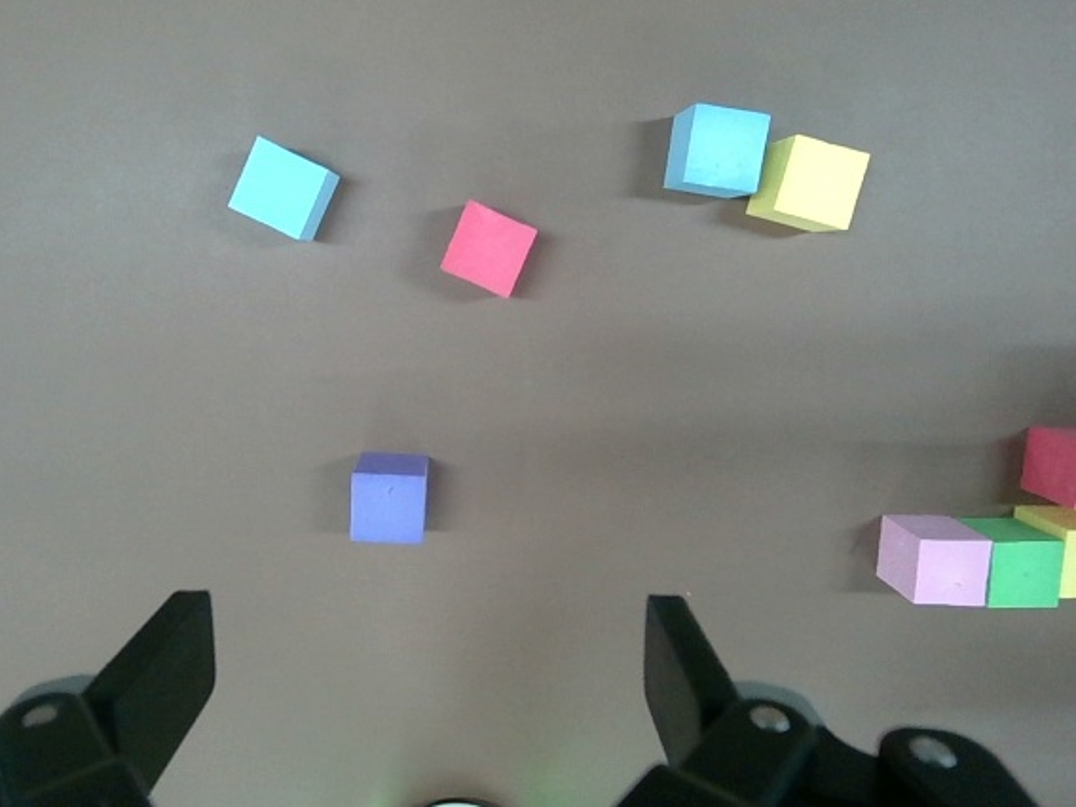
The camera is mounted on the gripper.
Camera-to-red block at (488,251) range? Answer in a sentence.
That's 57.6cm.
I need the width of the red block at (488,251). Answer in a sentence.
I'd say 5.8cm.
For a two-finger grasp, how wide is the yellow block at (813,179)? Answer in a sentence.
I'd say 7.3cm.
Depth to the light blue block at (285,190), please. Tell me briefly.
Looks like 56.8cm.
